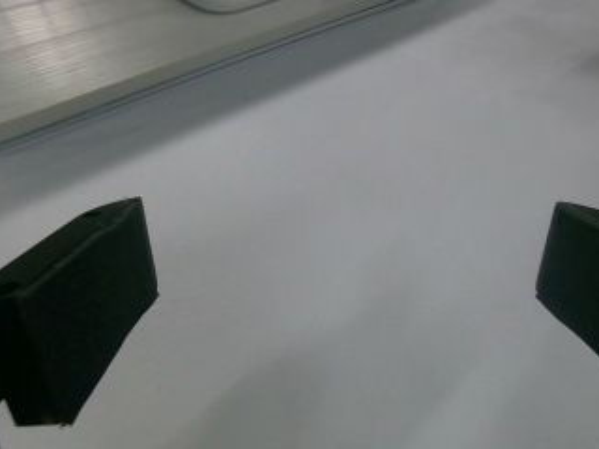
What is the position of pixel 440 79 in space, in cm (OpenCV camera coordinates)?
(9.6, -9.9, 27.1)

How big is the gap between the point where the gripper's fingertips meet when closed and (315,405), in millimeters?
66

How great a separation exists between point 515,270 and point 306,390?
107 millimetres

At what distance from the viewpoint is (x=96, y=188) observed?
0.20m

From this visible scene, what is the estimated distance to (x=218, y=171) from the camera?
0.679 ft

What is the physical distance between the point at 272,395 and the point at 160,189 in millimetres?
111

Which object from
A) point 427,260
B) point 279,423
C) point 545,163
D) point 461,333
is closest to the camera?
point 279,423

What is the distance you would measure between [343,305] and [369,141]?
0.10 metres

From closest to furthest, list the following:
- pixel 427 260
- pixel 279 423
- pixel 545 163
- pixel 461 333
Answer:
pixel 279 423, pixel 461 333, pixel 427 260, pixel 545 163

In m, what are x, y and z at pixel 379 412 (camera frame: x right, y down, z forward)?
(0.027, 0.064, 0.136)

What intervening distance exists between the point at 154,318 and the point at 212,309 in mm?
21

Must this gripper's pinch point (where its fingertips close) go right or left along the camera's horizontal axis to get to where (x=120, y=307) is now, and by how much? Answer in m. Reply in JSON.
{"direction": "left", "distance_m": 0.050}

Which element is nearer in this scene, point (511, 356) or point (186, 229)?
point (511, 356)

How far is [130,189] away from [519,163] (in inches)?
8.10

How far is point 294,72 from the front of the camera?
0.27 metres

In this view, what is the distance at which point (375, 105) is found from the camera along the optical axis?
249 mm

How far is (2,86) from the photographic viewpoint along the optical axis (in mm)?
218

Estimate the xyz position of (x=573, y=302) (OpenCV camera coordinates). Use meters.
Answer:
(0.057, 0.016, 0.082)

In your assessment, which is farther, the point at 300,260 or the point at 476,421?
the point at 300,260

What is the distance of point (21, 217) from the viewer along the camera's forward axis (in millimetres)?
183

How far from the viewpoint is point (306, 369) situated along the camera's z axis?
0.14 m

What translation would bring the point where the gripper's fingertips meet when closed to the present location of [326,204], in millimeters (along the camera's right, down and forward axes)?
(-2, -12, 85)

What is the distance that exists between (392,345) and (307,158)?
10.8 cm

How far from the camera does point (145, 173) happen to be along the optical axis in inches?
8.03

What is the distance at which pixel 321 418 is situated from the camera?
0.14m

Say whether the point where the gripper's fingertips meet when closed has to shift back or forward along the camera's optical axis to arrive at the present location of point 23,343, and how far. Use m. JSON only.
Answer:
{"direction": "back", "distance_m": 0.051}

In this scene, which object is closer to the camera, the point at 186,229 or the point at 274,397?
the point at 274,397
